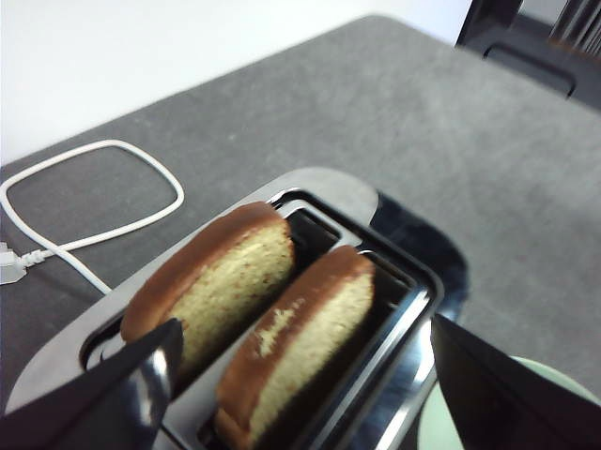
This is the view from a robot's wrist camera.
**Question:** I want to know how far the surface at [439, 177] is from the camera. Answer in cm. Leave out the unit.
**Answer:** 62

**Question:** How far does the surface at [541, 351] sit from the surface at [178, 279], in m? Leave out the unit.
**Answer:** 0.42

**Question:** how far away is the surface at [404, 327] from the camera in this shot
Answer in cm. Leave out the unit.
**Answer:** 24

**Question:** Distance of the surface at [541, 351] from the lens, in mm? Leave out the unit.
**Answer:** 452

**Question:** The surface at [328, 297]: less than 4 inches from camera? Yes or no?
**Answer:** No.

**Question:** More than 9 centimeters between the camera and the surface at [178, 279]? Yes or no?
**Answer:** Yes.

